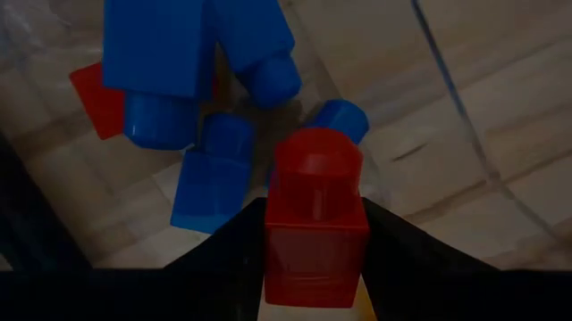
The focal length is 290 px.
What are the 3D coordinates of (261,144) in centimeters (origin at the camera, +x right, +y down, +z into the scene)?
(-1.6, -1.1, 17.4)

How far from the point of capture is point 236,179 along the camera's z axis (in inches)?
5.52

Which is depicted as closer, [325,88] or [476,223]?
[325,88]

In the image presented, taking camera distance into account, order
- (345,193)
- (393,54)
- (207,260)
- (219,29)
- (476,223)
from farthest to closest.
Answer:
1. (476,223)
2. (393,54)
3. (219,29)
4. (345,193)
5. (207,260)

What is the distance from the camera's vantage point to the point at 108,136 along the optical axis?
0.424 ft

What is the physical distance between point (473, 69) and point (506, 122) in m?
0.041

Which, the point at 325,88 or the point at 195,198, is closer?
the point at 195,198

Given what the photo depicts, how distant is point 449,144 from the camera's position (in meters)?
0.183

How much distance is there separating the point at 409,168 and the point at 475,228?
0.212 ft

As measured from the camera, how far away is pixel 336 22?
16.6cm

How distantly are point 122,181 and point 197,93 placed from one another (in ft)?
0.328

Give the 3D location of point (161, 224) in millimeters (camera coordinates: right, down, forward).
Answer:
(-78, 38, 177)

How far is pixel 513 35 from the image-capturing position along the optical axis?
0.573ft

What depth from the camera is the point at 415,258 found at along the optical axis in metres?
0.064

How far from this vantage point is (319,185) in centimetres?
7.9

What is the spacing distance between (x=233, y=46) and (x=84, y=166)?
0.116 metres

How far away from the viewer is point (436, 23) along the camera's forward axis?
17.0 cm
